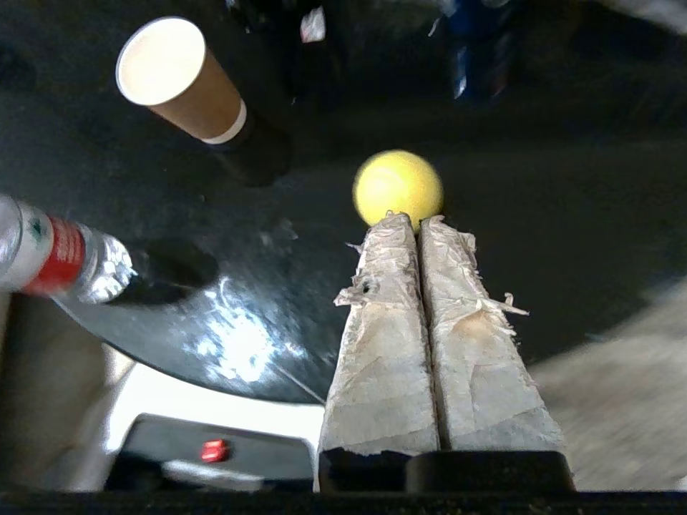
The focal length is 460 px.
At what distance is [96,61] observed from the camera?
0.542 meters

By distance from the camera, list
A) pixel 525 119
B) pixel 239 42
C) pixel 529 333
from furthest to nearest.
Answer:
pixel 239 42 > pixel 525 119 > pixel 529 333

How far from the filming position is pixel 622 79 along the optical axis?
0.354 meters

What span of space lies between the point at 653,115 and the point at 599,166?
0.058 m

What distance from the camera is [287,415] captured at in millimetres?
820

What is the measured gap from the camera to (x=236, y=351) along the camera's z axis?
0.409 m

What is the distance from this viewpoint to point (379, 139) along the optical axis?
410 millimetres

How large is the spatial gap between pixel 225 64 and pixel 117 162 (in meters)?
0.153

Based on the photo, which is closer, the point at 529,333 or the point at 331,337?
the point at 529,333

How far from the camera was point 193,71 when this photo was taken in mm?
370

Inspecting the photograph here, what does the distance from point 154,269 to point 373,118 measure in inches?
9.94

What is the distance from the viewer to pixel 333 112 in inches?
16.94

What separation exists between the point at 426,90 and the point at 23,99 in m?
0.476

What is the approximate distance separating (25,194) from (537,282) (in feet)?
1.762

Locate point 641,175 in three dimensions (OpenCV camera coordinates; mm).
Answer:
(229, -63, 335)

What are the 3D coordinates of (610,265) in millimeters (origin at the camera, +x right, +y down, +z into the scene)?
(199, 6, 328)

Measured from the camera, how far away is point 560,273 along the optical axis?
338 millimetres

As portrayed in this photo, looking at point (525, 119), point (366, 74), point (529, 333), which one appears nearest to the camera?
point (529, 333)

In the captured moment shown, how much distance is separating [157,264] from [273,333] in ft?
0.464

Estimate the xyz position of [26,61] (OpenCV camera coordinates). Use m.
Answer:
(-0.381, -0.236, 0.577)

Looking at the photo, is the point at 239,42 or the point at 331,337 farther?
the point at 239,42

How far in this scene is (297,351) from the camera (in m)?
0.390
